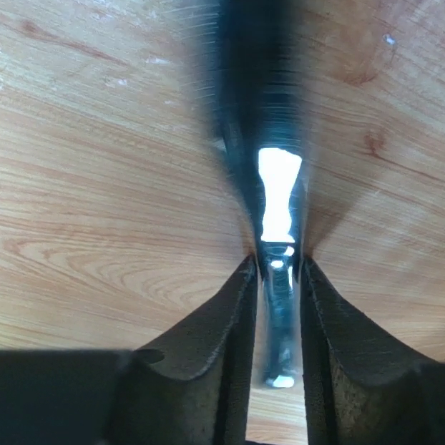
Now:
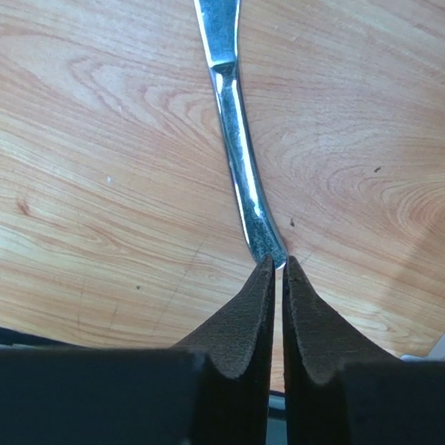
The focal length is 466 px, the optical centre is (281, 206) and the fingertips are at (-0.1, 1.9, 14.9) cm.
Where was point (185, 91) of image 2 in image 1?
[38, 240]
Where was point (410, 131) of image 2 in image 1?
[363, 287]
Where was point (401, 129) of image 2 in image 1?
[349, 286]
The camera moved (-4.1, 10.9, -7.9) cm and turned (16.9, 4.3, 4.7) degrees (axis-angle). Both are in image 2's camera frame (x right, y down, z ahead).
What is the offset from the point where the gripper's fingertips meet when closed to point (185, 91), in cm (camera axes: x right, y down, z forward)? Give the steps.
Match in image 1: (38, 240)
Lens distortion: small
Without the rotation = (38, 240) rotated by (-16.9, -4.3, -4.7) degrees = (-20, 415)
Shift in y = 415 - 91 = 324 px
Pixels from centre = 415 - 206 = 209 px
Depth = (focal length * move down - pixels from centre * move ahead) / shift = (466 * 10.9 - 209 * (-7.9)) / 324 = (5079.4 - (-1651.1)) / 324 = 6730.5 / 324 = 20.8 cm
Right of the camera = (x - centre x) * depth / focal length = (185 - 281) * 20.8 / 466 = -4.3 cm
Down from the camera = (y - centre y) * depth / focal length = (91 - 206) * 20.8 / 466 = -5.1 cm
Offset = (right, down, depth) - fingertips = (-4.3, -5.1, 20.8) - (-0.1, 1.9, 14.9) = (-4.2, -7.0, 5.9) cm
Between the fingers? no
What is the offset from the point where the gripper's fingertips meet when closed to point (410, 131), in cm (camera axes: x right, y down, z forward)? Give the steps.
Match in image 1: (363, 287)
Lens distortion: small
Without the rotation = (363, 287) rotated by (-16.9, -4.3, -4.7) degrees = (346, 432)
Shift in y = 432 - 131 = 301 px
Pixels from centre = 432 - 206 = 226 px
Depth = (focal length * move down - pixels from centre * move ahead) / shift = (466 * 10.9 - 226 * (-7.9)) / 301 = (5079.4 - (-1785.4)) / 301 = 6864.8 / 301 = 22.8 cm
Right of the camera = (x - centre x) * depth / focal length = (410 - 281) * 22.8 / 466 = 6.3 cm
Down from the camera = (y - centre y) * depth / focal length = (131 - 206) * 22.8 / 466 = -3.7 cm
Offset = (right, down, depth) - fingertips = (6.3, -3.7, 22.8) - (-0.1, 1.9, 14.9) = (6.4, -5.6, 7.9) cm
Between the fingers? no
